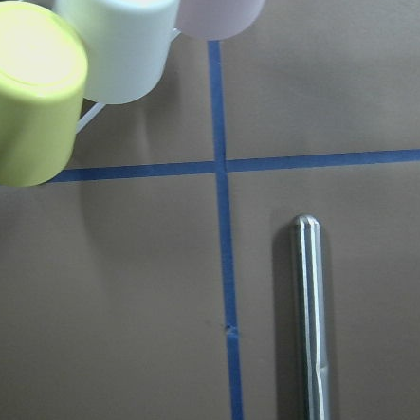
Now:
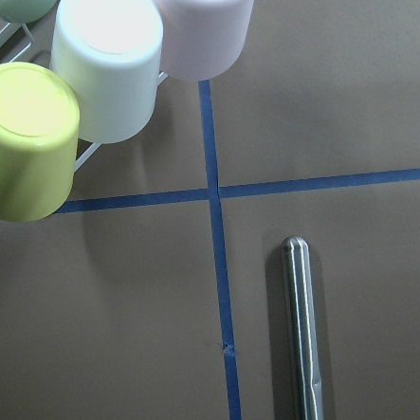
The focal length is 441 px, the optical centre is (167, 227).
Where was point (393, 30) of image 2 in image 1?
[415, 1]
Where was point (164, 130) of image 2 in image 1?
[170, 97]
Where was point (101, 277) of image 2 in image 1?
[99, 252]
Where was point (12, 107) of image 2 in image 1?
[13, 51]
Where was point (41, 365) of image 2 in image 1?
[31, 344]
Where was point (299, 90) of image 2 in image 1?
[314, 60]
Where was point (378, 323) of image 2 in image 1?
[386, 307]
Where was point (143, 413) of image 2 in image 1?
[139, 396]
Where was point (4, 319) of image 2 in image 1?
out of view
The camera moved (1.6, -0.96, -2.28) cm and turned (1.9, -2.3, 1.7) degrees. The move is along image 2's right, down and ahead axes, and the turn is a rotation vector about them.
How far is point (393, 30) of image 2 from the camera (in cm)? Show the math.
In image 1: (415, 1)
Lens distortion: small
With the camera's turn undone = (415, 1) rotated by (-1.9, 2.3, -1.7) degrees = (428, 7)
Disparity in x = 428 - 393 = 35 px
Pixels from centre = 428 - 167 = 261 px
Depth = (focal length · move right - pixels from centre · move ahead) / disparity = (441 · 1.6 - 261 · (-2.28)) / 35 = (705.6 - (-595.08)) / 35 = 1300.68 / 35 = 37.2 cm
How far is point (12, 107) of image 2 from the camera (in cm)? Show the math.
In image 1: (13, 51)
Lens distortion: small
With the camera's turn undone = (13, 51) rotated by (-1.9, 2.3, -1.7) degrees = (30, 74)
Disparity in y = 74 - 107 = -33 px
Pixels from centre = 74 - 227 = -153 px
Depth = (focal length · move down - pixels from centre · move ahead) / disparity = (441 · (-0.96) - (-153) · (-2.28)) / (-33) = (-423.36 - 348.84) / (-33) = -772.2 / (-33) = 23.4 cm
